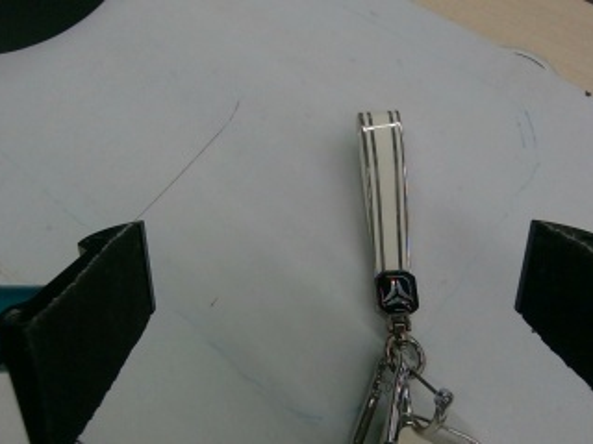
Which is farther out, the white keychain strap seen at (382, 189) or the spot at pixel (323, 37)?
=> the spot at pixel (323, 37)
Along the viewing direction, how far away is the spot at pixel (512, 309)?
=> 0.163 meters
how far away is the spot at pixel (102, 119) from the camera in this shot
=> 0.205 meters
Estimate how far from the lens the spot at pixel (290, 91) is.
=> 0.206 meters
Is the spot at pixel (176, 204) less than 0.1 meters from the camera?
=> no
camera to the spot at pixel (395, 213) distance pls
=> 0.166 meters
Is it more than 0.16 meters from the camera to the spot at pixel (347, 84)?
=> yes
